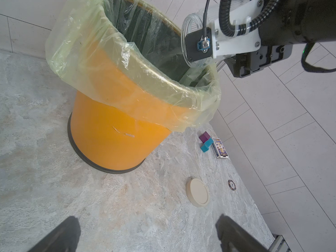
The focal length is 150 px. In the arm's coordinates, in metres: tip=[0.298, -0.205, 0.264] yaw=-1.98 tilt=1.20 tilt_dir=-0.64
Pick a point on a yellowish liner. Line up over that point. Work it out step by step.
Yellowish liner: at (103, 52)
Spot straight below the gripper: (79, 248)
Gap right in the picture ≈ -0.058 m, after correcting for the viewing angle (in raw pixels, the point is right of the landing spot)
Gap up in the picture ≈ 0.159 m
Picture right, in the arm's axes = (cos(yaw), sin(yaw)) = (cos(-1.98), sin(-1.98)) = (-0.398, -0.917)
Picture up, in the arm's axes = (-sin(yaw), cos(yaw)) = (0.917, -0.398)
Move = gap right * picture right + gap up * picture up = -0.058 * (-0.398, -0.917) + 0.159 * (0.917, -0.398) = (0.169, -0.010) m
Goal = tip + move = (0.298, -0.205) + (0.169, -0.010) = (0.467, -0.215) m
Distance to move = sqrt(0.169^2 + (-0.010)^2) = 0.169 m
Lined up before the move (within 0.02 m)? 0.169 >= 0.02, so no
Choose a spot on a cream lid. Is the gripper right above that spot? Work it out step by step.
Cream lid: at (198, 191)
Spot straight below the gripper: (79, 248)
Gap right in the picture ≈ 0.304 m
Gap up in the picture ≈ 0.137 m
Picture right, in the arm's axes = (cos(yaw), sin(yaw)) = (cos(-1.98), sin(-1.98)) = (-0.398, -0.917)
Picture up, in the arm's axes = (-sin(yaw), cos(yaw)) = (0.917, -0.398)
Move = gap right * picture right + gap up * picture up = 0.304 * (-0.398, -0.917) + 0.137 * (0.917, -0.398) = (0.005, -0.333) m
Goal = tip + move = (0.298, -0.205) + (0.005, -0.333) = (0.303, -0.538) m
Distance to move = sqrt(0.005^2 + (-0.333)^2) = 0.333 m
Lined up (within 0.02 m)? 0.333 >= 0.02, so no
